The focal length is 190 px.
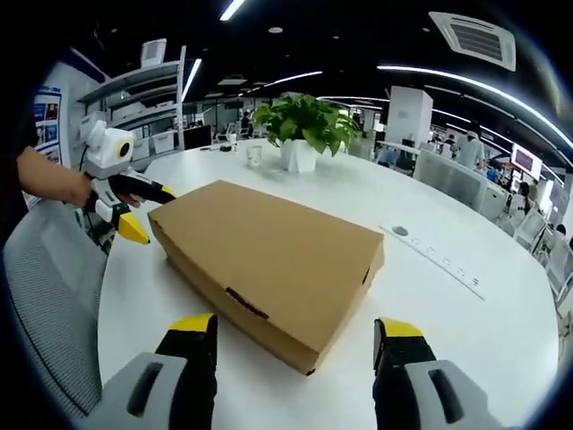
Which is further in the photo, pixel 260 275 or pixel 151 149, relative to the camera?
pixel 151 149

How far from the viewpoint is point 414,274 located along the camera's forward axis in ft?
0.88

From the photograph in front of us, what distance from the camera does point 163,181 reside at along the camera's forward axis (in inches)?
24.45

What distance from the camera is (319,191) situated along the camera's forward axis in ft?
1.77

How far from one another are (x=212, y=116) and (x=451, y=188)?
7195 mm

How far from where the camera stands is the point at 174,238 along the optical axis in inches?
6.89

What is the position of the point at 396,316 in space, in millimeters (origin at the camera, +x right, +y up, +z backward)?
(133, -113, -205)

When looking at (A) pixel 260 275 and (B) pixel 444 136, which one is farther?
(B) pixel 444 136

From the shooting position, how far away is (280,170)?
69.9 cm

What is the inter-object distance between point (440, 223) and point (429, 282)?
282 millimetres

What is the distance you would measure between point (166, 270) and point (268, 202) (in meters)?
0.20

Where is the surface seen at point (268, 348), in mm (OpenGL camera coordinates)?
(-27, -116, -159)

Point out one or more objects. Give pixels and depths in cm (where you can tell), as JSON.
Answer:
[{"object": "socket strip", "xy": [434, 255], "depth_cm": 31.0}, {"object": "potted green plant", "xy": [304, 125], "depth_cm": 55.9}, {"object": "grey mesh chair", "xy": [49, 296]}]

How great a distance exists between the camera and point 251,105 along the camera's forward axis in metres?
5.96

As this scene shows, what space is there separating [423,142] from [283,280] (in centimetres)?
542.4

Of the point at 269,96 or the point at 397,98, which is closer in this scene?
the point at 397,98

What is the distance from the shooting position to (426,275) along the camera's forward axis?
26.6 centimetres

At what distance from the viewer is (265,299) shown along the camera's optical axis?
12.3 cm
